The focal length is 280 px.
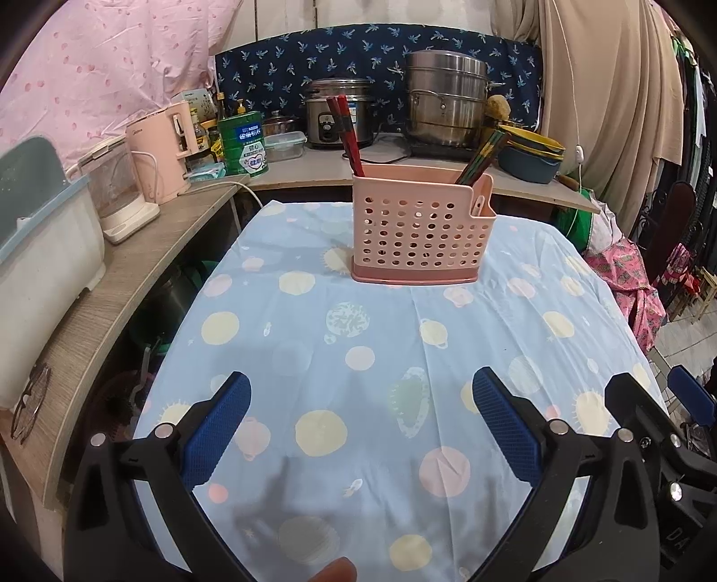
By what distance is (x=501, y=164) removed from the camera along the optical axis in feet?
2.435

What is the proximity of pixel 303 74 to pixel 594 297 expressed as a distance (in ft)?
4.073

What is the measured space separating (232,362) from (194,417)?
22.1 cm

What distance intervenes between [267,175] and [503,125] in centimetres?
78.2

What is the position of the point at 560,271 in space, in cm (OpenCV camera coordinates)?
(36.0, -3.4, 39.6)

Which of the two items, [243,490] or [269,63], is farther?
[269,63]

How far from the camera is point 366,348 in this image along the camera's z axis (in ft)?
0.951

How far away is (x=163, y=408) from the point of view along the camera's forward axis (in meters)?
0.222

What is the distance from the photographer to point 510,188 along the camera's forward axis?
63.1 centimetres

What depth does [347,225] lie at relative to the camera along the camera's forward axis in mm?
482

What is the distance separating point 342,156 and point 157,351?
73.5 cm

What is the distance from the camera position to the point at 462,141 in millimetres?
744

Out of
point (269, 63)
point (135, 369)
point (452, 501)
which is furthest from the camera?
point (269, 63)

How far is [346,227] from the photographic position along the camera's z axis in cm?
47.6

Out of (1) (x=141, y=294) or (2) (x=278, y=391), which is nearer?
(2) (x=278, y=391)

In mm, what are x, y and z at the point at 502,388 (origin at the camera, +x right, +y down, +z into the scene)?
(53, 37, 89)

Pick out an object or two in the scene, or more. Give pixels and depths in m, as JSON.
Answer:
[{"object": "rice cooker", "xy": [317, 107], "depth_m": 0.757}, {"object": "shelf", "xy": [135, 251], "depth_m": 0.380}, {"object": "pink perforated utensil holder", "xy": [419, 233], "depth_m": 0.320}, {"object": "steel steamer pot", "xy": [444, 99], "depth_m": 0.637}, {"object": "pink kettle", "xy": [161, 148], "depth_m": 0.473}]

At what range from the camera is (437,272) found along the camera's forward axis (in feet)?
1.192
